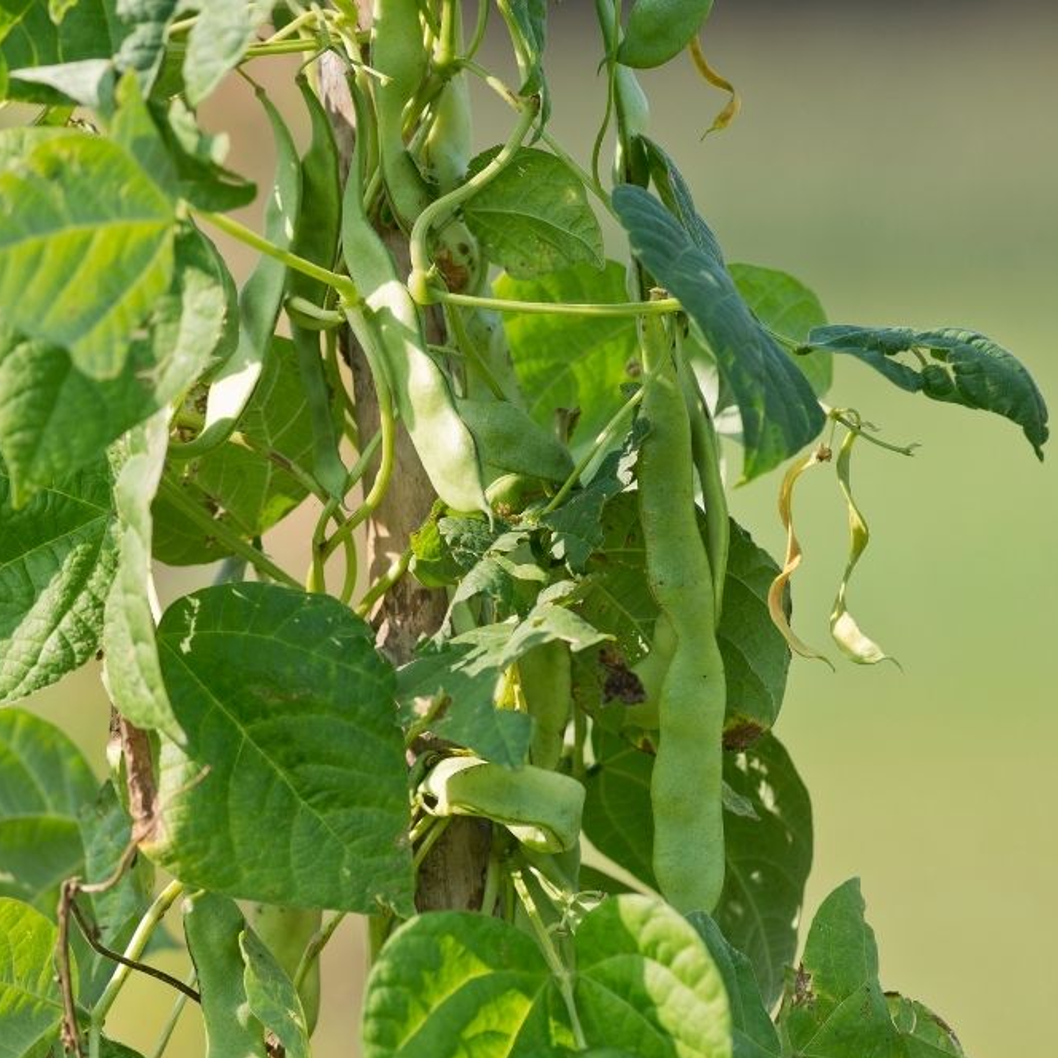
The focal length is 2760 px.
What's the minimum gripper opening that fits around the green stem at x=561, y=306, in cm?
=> 0.3 centimeters
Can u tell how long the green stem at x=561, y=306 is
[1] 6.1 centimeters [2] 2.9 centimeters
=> 1
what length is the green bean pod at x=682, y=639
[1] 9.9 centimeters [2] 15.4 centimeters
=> 2
